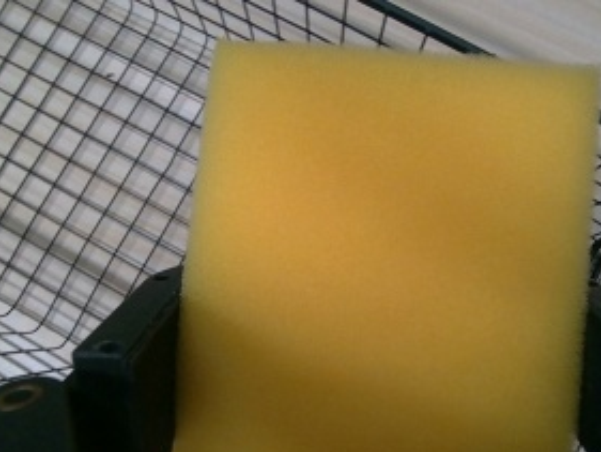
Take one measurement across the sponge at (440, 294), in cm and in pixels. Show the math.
Physical size: about 6.7 cm
Opposite edges: (185, 275), (583, 306)
Size in pixels = sqrt((583 - 185)^2 + (306 - 275)^2) = 399 px
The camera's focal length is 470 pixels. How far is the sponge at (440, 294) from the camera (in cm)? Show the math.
Distance from the camera = focal length * physical size / size in pixels = 470 * 6.7 / 399 = 7.9 cm
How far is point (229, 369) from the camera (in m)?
0.08
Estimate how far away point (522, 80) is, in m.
0.07
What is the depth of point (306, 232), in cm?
7.7
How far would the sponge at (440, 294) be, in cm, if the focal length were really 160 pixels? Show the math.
Distance from the camera = focal length * physical size / size in pixels = 160 * 6.7 / 399 = 2.7 cm
